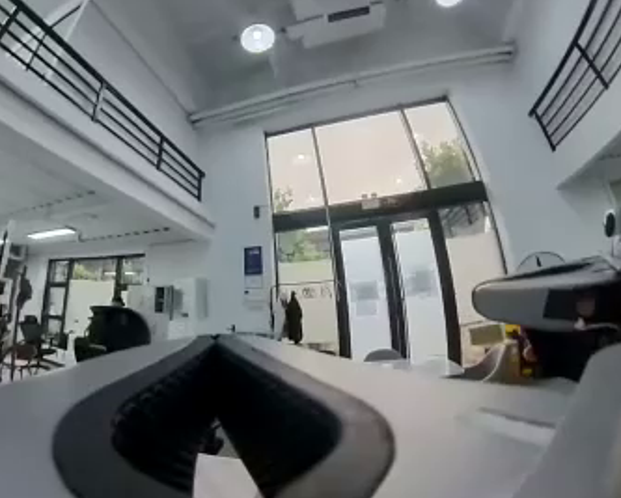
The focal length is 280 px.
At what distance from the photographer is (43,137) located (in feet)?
4.663

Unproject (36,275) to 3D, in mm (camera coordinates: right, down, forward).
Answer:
(-6722, 998, 4955)

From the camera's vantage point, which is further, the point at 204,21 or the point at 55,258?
the point at 55,258

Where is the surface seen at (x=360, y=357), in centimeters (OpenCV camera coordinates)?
(79.9, 162.3, 440.2)

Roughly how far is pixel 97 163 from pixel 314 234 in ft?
11.413

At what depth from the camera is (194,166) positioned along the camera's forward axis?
4.607m

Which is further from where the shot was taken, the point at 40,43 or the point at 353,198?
the point at 353,198

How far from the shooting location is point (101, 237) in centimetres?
484.1

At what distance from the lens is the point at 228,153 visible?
16.621ft

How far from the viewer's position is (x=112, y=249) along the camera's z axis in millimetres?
4883

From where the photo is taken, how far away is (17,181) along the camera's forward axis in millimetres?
2148

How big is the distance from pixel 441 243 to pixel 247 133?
3.973 metres

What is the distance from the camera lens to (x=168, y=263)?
4684 millimetres

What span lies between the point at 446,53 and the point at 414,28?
0.803 meters

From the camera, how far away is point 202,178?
4951 mm

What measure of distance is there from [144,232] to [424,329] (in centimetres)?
509.0

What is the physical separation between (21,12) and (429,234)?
6027 mm

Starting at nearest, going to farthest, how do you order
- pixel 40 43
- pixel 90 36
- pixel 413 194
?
pixel 40 43 → pixel 90 36 → pixel 413 194

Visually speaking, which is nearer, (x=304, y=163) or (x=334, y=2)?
(x=334, y=2)

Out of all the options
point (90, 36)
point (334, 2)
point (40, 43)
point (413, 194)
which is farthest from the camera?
point (413, 194)

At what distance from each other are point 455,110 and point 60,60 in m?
6.136

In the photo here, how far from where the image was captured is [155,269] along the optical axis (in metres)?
4.671

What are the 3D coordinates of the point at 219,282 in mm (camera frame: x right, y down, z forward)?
(-1484, 593, 4553)
